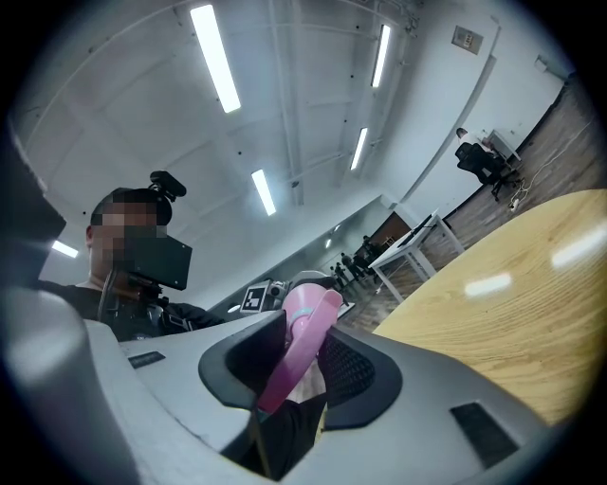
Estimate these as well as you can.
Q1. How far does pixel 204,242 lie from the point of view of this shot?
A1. Depth: 3.99 meters.

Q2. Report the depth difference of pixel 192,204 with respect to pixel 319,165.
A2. Estimated -1.14 meters.

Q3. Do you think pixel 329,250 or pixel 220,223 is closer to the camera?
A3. Pixel 220,223 is closer.

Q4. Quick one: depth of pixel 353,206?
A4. Its depth is about 5.58 meters.

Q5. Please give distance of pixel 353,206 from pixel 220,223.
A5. Somewhere around 4.91 meters.

